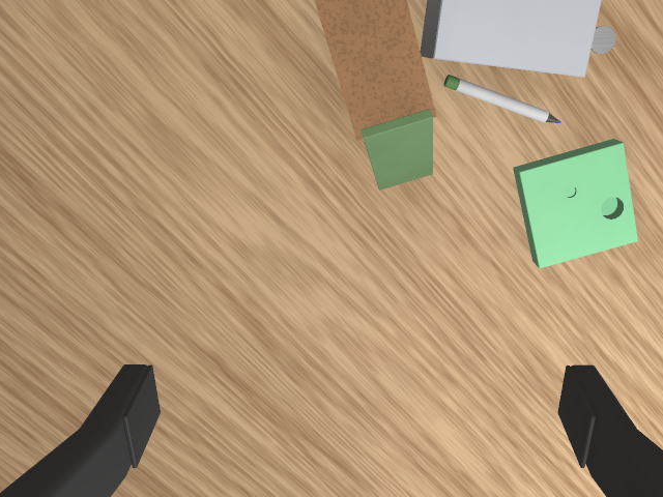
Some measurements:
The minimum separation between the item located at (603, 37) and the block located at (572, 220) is 0.070 m.
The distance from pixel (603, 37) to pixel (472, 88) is 0.111 m.
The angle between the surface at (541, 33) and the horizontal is 0°.
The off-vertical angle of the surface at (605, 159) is 90°.
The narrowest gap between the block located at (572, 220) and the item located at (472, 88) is 0.026 m.
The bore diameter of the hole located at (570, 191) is 0.010 m.
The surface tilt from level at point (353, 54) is 0°.
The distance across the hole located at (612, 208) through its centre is 0.019 m.
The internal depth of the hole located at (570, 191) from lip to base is 0.003 m.
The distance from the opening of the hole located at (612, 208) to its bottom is 0.012 m.
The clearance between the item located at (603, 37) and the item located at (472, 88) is 0.057 m.
